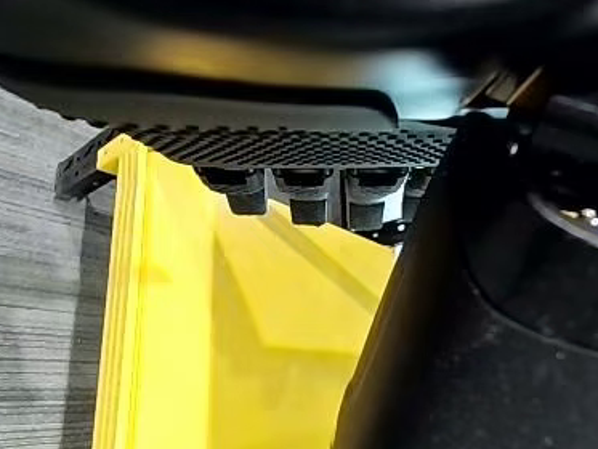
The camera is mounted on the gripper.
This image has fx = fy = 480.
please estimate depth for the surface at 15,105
65 cm

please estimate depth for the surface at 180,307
53 cm

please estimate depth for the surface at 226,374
56 cm

